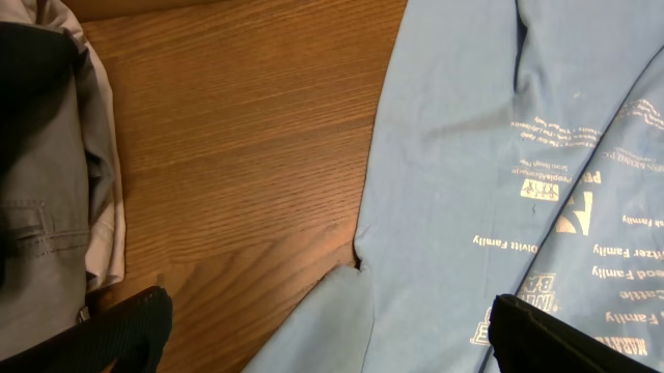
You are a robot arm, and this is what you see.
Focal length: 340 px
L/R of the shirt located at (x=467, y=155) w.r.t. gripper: right
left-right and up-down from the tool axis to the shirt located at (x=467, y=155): right: 13.2cm, then down: 4.6cm
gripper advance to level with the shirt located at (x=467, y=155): 24.1cm
